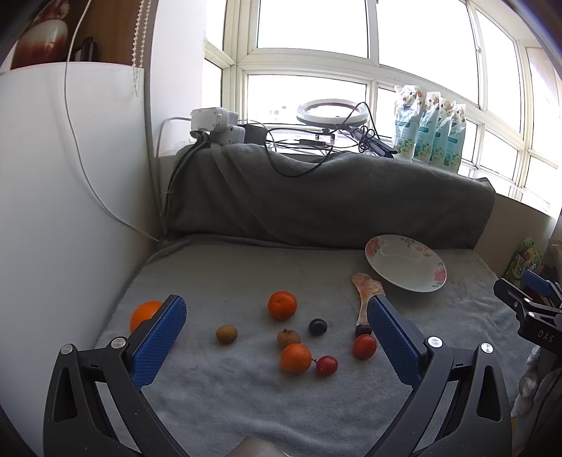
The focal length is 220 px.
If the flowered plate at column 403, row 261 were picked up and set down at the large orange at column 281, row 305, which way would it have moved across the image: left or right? left
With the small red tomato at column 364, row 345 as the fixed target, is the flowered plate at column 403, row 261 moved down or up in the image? down
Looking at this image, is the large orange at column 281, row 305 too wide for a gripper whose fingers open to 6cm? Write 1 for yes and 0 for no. 0
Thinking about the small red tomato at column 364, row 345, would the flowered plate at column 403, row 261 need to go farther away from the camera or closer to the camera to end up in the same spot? closer
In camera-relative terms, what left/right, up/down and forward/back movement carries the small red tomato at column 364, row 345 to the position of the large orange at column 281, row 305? left: 9.9cm / up: 4.0cm / forward: 5.5cm
